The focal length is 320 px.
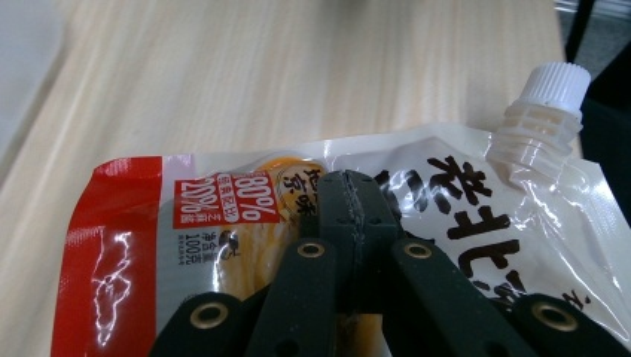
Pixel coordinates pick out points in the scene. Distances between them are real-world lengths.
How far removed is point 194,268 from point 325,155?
0.060 meters

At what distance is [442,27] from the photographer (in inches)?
5.90

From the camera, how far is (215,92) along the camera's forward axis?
0.130 metres

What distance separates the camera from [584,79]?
109 mm

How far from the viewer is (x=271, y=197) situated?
8.7 centimetres

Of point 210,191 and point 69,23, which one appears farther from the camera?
point 69,23

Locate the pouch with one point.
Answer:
[478, 216]

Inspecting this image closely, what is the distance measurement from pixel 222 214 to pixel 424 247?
0.055 meters

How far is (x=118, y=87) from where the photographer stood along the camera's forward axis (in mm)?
128

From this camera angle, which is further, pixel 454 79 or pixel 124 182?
pixel 454 79

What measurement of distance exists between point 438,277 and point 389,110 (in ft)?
0.283

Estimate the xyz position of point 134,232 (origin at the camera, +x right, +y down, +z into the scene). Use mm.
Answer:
(-50, 15, 88)

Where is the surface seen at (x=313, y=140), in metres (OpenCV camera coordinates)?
(-0.001, -0.015, 0.125)

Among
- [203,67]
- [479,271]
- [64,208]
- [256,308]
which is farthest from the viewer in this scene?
[203,67]

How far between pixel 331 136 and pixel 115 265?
0.271 feet

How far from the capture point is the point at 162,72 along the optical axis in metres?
0.132

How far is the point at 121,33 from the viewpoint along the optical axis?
0.137 metres

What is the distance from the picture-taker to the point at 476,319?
50 mm
